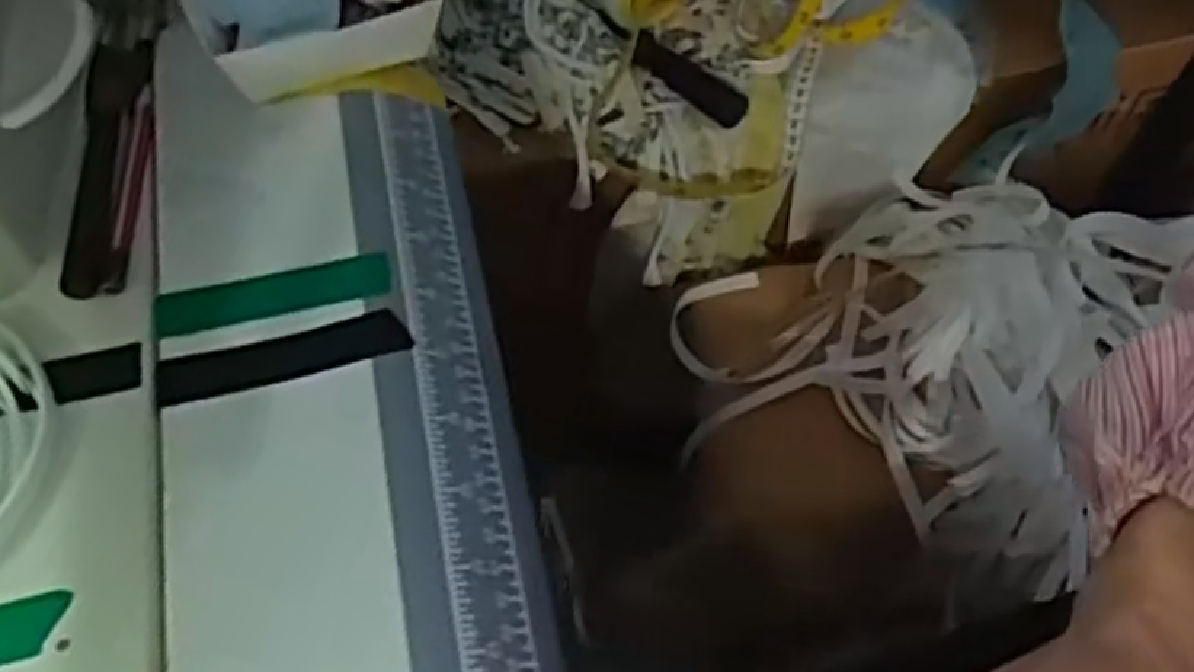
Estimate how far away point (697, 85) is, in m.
0.659
